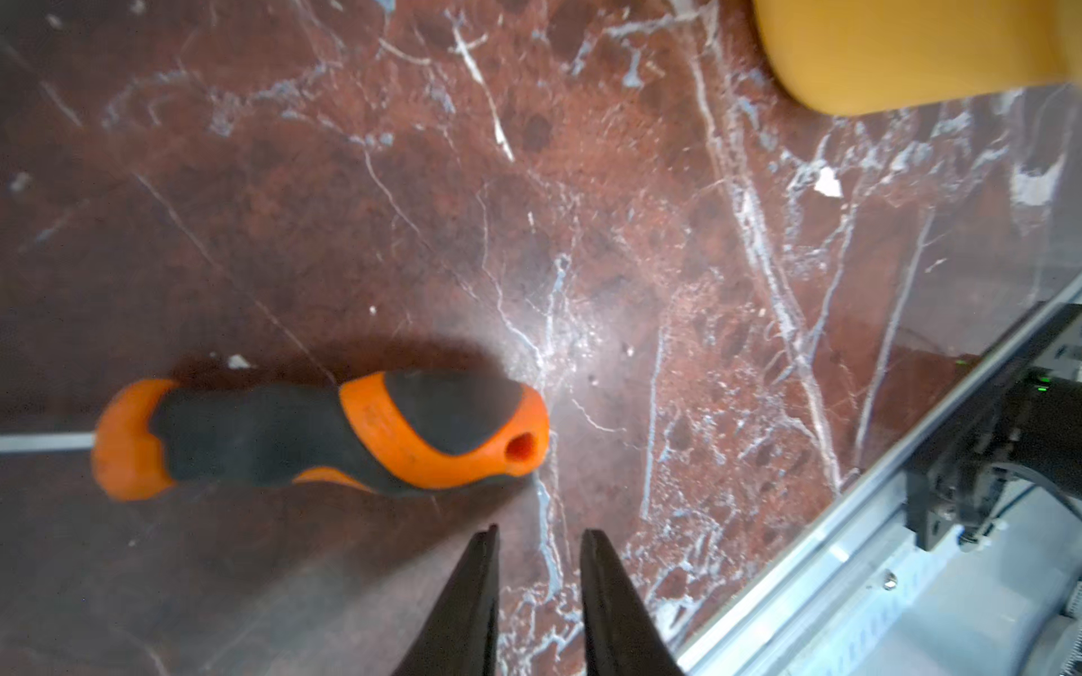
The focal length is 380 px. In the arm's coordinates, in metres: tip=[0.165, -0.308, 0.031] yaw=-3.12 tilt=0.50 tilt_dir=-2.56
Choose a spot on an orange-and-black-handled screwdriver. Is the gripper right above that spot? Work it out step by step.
Orange-and-black-handled screwdriver: pixel (323, 433)
Where the gripper would land: (508, 501)
Offset right in the image: about -0.043 m
Offset up in the image: about 0.038 m
Image right, in the arm's axes = (cos(yaw), sin(yaw)) = (cos(-3.12), sin(-3.12)) = (-1.000, -0.022)
Image up, in the arm's axes = (-sin(yaw), cos(yaw)) = (0.022, -1.000)
Move = offset right * image right + offset up * image up = -0.043 * (-1.000, -0.022) + 0.038 * (0.022, -1.000) = (0.044, -0.037) m
Target = tip + move = (0.165, -0.308) + (0.044, -0.037) = (0.209, -0.345) m
Length of the move = sqrt(0.044^2 + (-0.037)^2) = 0.057 m
Lined up (within 0.02 m)? 0.057 >= 0.02, so no
